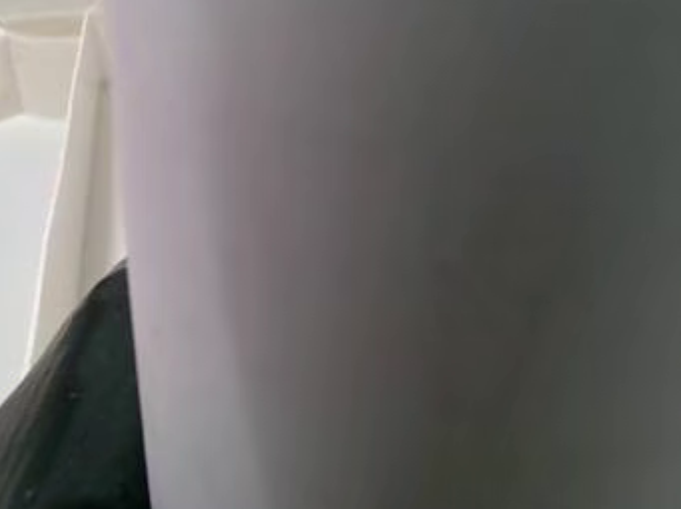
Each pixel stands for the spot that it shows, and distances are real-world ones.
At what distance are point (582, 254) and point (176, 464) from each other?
0.105 feet

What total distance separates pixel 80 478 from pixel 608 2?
4.7cm

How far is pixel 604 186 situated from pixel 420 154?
0.039 ft

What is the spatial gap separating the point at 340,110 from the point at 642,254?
0.074ft

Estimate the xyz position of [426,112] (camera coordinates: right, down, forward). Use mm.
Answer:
(5, -9, 48)

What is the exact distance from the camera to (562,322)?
0.181ft

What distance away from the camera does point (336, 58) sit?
47 millimetres

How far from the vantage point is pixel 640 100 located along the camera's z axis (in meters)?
0.049

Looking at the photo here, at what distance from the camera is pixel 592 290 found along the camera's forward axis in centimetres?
5.5

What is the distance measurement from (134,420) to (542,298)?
32 mm

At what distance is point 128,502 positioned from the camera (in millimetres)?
58

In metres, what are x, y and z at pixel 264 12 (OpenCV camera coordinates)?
(-0.005, -0.015, 0.048)

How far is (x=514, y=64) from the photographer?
0.047 m

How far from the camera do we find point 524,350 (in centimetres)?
5.6

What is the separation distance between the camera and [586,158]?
50 mm

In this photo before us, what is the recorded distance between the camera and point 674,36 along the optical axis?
0.048m

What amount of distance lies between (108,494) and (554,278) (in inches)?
1.35

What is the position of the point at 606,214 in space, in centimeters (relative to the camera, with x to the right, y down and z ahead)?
(1.7, -0.3, 5.2)
